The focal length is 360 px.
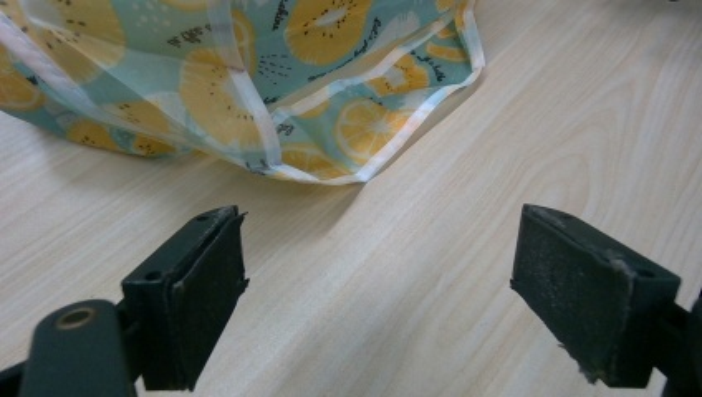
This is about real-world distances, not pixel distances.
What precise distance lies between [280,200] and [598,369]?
136 millimetres

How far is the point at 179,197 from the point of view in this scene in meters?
0.175

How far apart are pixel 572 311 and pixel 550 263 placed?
0.43 inches

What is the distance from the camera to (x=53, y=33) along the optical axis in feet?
0.368

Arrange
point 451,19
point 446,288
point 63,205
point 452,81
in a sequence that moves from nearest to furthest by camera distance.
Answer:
point 446,288 < point 63,205 < point 452,81 < point 451,19

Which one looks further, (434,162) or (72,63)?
(434,162)

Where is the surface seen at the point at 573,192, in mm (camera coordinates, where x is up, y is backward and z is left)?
(3, -171, -107)

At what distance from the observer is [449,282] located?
146 millimetres

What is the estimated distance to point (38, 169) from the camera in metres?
0.189

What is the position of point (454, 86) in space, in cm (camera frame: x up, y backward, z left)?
(6.5, -20.7, -6.0)

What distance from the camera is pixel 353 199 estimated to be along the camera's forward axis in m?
0.172

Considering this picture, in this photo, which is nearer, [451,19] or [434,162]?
[434,162]

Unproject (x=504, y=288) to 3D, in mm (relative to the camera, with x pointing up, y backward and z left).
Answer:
(-36, -144, -62)

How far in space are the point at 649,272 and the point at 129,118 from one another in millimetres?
152

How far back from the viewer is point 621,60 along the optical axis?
0.767 feet

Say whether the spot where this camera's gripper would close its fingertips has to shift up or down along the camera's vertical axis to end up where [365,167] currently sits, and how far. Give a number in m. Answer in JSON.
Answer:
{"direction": "up", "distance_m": 0.023}

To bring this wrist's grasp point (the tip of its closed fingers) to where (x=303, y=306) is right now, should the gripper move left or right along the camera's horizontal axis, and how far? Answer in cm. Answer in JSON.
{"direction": "left", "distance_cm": 2.8}

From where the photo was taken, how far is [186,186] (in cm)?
18.0

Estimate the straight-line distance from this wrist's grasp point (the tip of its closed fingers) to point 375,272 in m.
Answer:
0.043

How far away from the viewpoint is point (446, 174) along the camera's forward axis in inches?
7.09

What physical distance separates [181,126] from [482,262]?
12.9 cm

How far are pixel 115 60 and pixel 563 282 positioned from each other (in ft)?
0.479

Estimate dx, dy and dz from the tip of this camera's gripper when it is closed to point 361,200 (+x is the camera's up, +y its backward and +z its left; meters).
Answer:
(0.006, -0.058, 0.005)

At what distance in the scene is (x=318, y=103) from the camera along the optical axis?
0.652 ft

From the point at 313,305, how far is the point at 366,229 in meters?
0.041

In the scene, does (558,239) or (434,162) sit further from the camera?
(434,162)

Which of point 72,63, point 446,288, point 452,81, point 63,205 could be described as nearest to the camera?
point 72,63
